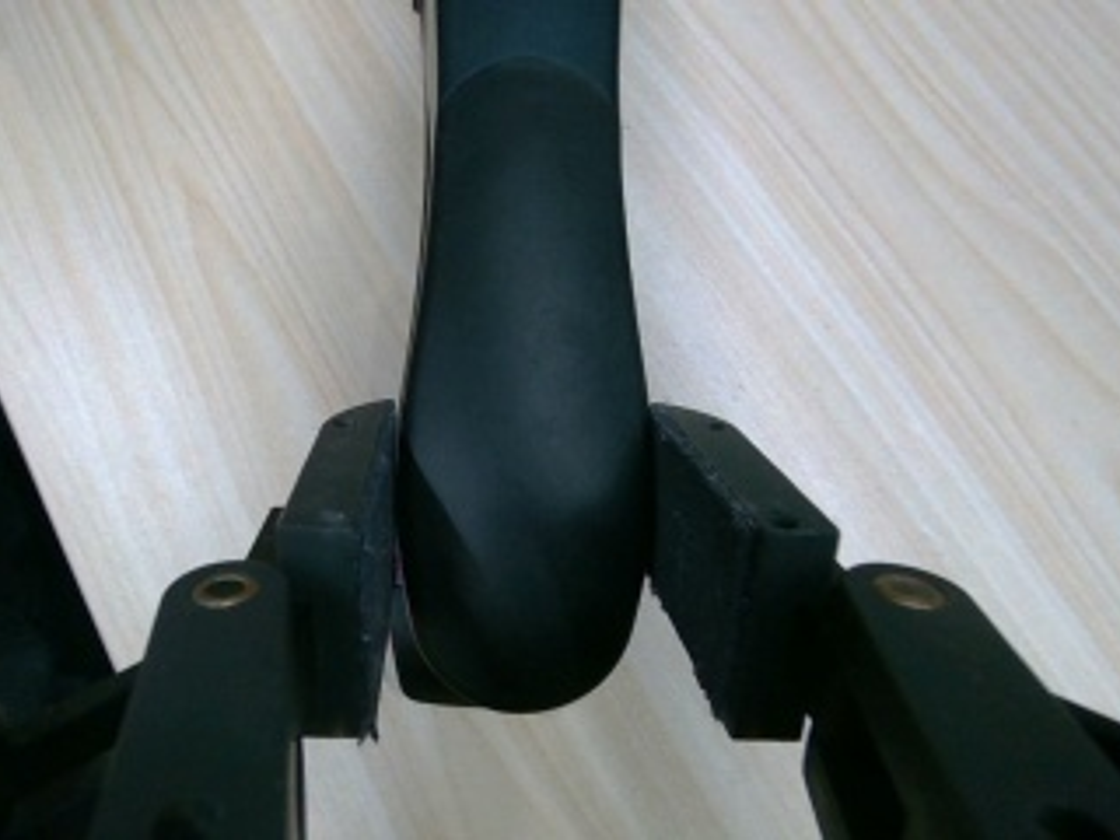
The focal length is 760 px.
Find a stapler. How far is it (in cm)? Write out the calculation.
Location: (523, 351)
Opposite edges: (411, 356), (638, 356)
Size in the image = 638 - 411 = 227 px
Physical size ≈ 3.3 cm
Depth = focal length · physical size / size in the image = 760 · 3.3 / 227 = 11.0 cm
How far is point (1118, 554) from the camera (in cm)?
18.8
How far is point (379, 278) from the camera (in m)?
0.20
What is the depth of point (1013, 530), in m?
0.19
